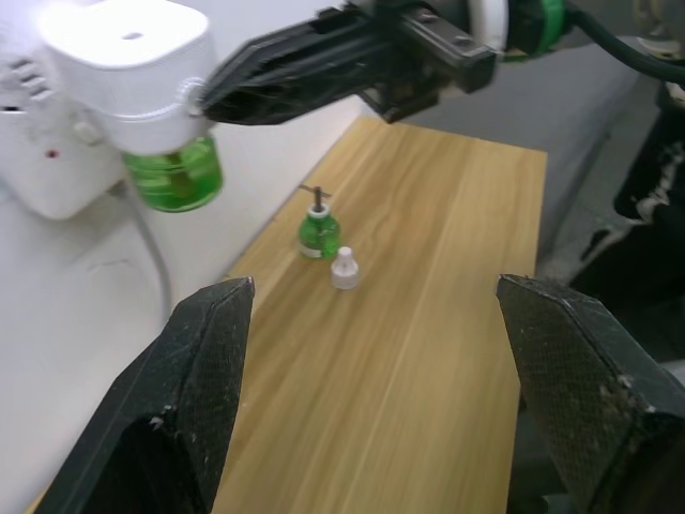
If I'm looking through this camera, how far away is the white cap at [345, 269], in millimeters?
Roughly 412 mm
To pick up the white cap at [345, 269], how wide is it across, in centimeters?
Roughly 2.7 cm
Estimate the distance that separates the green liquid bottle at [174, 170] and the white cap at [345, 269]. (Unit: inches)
Roughly 9.2 in
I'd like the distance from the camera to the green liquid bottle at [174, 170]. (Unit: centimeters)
Roughly 20.0 cm
